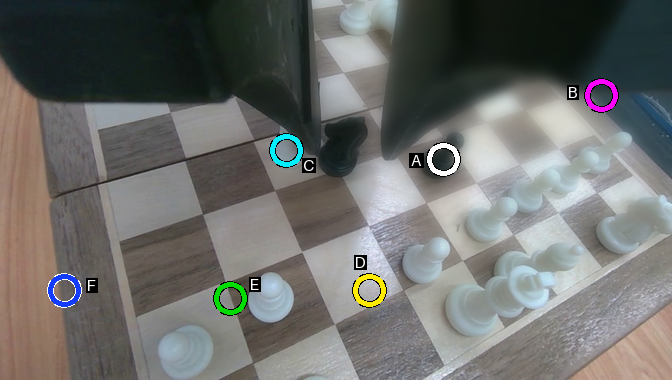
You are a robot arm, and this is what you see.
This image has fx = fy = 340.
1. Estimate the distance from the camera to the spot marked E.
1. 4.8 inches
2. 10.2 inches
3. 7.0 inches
1. 4.8 inches
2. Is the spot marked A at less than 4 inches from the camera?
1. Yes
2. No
2. No
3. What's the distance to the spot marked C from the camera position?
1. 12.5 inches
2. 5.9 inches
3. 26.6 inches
2. 5.9 inches
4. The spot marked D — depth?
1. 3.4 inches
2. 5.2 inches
2. 5.2 inches
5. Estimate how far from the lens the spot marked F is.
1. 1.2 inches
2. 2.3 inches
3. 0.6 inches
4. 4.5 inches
4. 4.5 inches
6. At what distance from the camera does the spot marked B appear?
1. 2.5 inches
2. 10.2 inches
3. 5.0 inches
2. 10.2 inches
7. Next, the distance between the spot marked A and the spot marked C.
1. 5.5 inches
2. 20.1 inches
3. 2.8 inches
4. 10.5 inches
3. 2.8 inches
